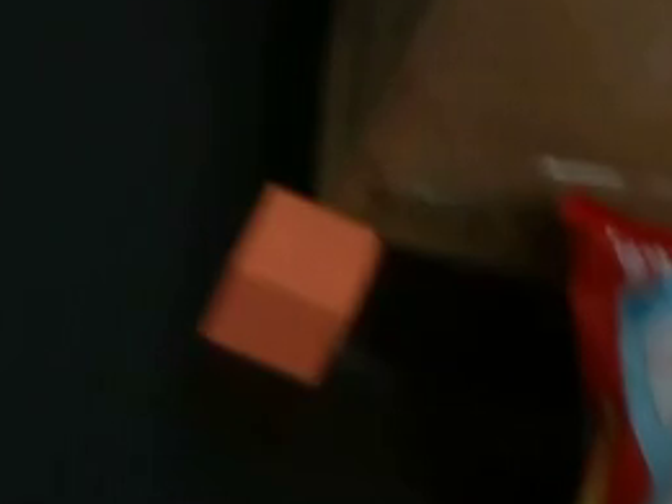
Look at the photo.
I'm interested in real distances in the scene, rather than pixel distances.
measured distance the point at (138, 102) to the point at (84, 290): 8.4 cm
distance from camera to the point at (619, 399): 42.3 cm
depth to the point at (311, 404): 46.2 cm
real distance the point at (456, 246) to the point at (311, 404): 7.9 cm
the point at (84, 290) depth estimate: 46.3 cm
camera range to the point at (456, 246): 50.6 cm
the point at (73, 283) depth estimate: 46.4 cm
